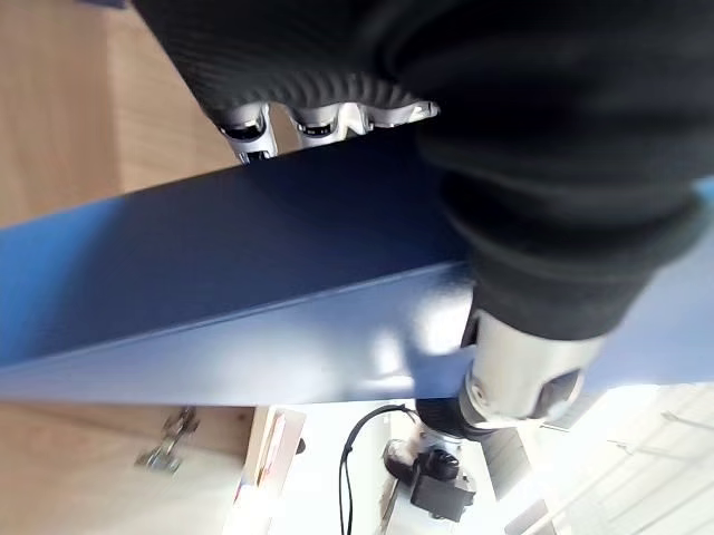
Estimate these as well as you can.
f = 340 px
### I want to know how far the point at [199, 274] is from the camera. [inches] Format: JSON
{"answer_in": 4.1}

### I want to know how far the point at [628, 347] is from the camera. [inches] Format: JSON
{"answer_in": 6.7}

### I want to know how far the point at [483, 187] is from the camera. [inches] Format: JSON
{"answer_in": 2.5}

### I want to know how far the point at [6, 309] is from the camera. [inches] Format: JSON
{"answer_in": 4.7}

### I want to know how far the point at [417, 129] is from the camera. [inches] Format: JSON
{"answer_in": 2.7}

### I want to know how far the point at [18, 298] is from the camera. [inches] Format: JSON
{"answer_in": 4.7}

